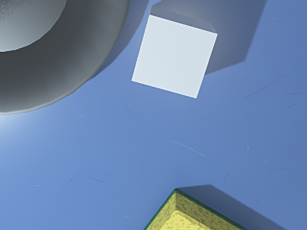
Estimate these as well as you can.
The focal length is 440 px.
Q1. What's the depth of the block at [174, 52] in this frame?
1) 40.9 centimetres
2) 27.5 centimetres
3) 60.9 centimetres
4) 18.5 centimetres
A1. 2) 27.5 centimetres

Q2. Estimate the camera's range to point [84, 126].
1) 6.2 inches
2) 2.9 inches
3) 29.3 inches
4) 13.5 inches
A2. 4) 13.5 inches

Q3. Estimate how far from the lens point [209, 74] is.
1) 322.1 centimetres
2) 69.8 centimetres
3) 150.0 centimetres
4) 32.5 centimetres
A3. 4) 32.5 centimetres

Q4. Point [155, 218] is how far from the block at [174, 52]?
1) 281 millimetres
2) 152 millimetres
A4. 2) 152 millimetres

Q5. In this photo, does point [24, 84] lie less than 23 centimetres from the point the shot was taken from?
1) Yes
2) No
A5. 2) No

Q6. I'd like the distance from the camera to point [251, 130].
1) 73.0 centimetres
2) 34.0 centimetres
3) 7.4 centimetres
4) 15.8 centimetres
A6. 2) 34.0 centimetres

